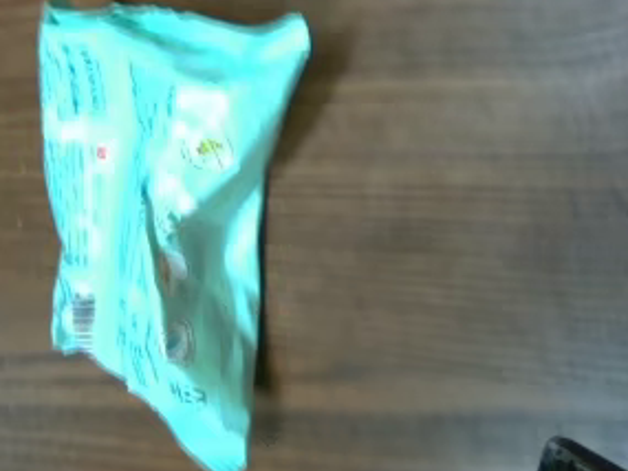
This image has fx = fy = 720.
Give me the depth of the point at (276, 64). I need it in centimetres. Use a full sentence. The range from the camera to the point at (276, 64) is 15.6 centimetres.
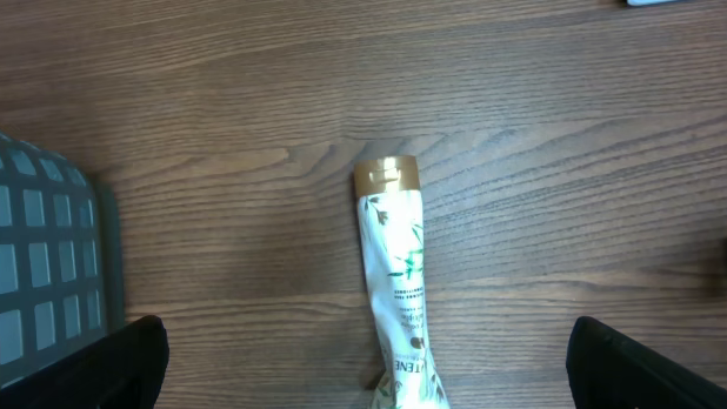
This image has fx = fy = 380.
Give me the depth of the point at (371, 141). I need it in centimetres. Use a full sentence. The range from the camera to the point at (371, 141) is 31.8 centimetres.
